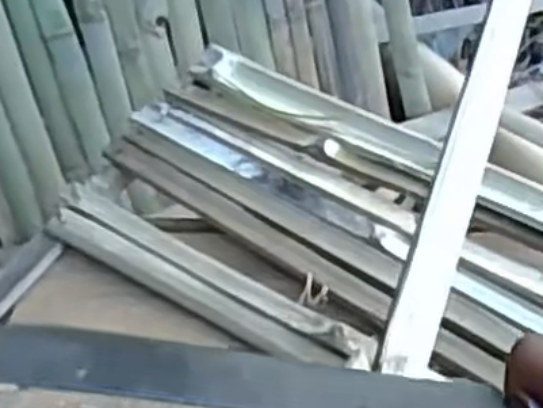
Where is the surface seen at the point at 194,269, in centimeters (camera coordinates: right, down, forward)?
(-4.9, 4.2, 64.1)

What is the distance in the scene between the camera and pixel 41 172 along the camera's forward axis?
1.005 metres

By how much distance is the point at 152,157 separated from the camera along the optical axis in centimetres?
69.5

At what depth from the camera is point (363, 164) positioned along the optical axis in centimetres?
65.0

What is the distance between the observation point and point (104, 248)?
0.667 metres

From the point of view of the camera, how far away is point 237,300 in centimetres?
61.8

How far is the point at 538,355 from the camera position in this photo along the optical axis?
0.326m

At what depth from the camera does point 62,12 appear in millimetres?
960

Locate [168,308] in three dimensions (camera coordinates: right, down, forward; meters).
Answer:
(-0.065, 0.066, 0.633)

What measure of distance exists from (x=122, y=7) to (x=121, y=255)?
379 millimetres

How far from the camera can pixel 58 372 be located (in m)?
0.271

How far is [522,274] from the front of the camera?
57.3 centimetres

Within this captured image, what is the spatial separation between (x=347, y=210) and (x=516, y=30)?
24.2 centimetres

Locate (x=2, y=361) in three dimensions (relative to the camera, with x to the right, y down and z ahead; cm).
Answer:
(-7.0, 4.1, 26.8)

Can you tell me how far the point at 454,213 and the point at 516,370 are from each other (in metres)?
0.066
